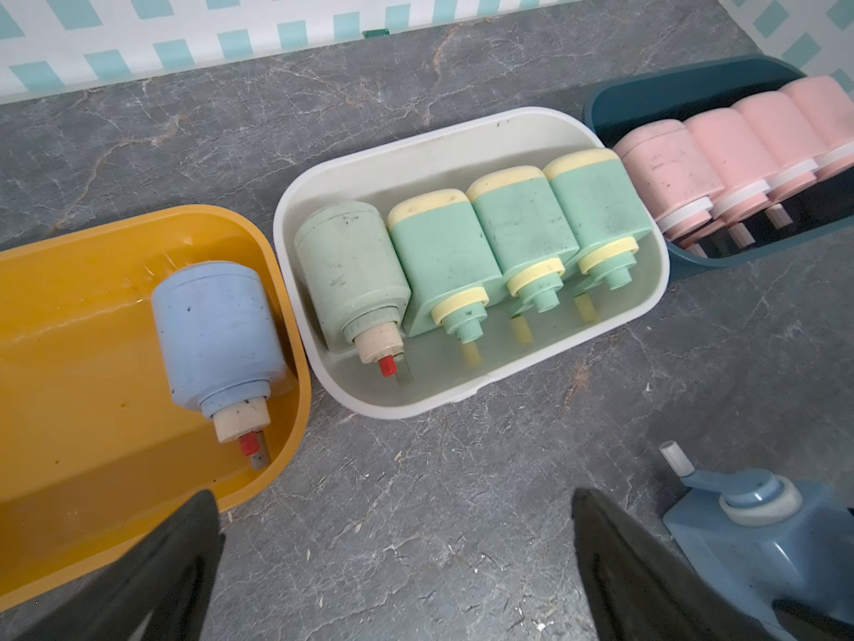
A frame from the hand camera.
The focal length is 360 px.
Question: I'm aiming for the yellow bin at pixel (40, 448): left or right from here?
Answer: left

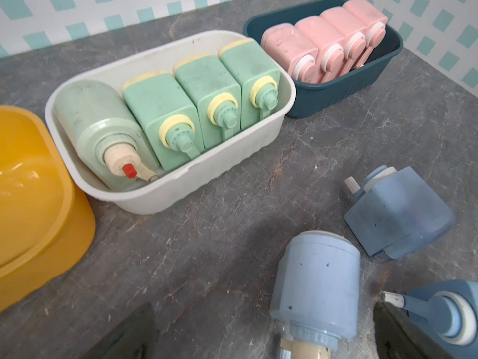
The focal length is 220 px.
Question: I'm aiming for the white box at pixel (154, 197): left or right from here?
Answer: left

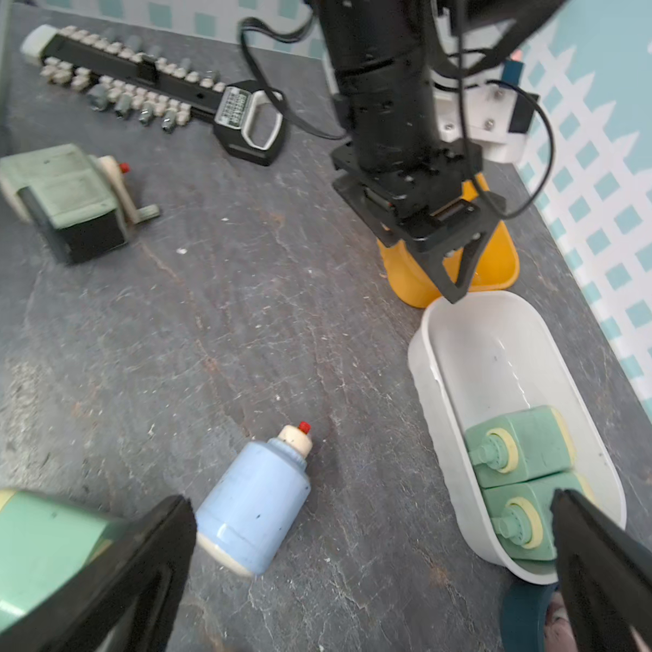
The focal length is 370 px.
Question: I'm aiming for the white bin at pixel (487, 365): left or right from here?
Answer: right

